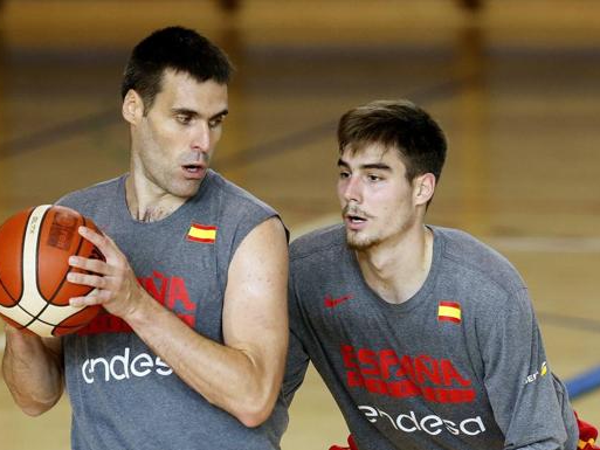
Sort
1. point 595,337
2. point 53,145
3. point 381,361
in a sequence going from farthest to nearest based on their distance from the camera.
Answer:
1. point 53,145
2. point 595,337
3. point 381,361

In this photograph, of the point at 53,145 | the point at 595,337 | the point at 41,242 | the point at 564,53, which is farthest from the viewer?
the point at 564,53

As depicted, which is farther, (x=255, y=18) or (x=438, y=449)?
(x=255, y=18)

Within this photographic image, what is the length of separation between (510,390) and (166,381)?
108 centimetres

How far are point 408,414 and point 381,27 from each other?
955 inches

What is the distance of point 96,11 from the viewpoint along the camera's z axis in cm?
3483

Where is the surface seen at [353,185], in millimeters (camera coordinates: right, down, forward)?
(148, -109, 8431)

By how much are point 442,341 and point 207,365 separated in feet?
4.43

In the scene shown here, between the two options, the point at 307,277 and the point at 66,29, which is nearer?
the point at 307,277

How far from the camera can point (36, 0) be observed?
1375 inches

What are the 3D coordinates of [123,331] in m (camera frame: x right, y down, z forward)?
(-0.46, 0.28, 7.97)

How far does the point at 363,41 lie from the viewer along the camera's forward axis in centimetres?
3177

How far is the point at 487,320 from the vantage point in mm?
8340

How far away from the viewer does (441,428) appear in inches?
352

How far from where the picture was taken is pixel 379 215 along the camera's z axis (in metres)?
8.46

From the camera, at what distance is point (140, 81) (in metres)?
7.84

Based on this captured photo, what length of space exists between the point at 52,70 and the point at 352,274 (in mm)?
21168

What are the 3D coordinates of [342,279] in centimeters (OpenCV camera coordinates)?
(12, 16, 888)

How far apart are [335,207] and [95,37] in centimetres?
1296

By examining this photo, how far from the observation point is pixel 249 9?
1338 inches

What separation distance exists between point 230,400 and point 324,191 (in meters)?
13.5

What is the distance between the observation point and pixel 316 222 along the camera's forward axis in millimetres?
18876

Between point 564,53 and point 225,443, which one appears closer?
point 225,443
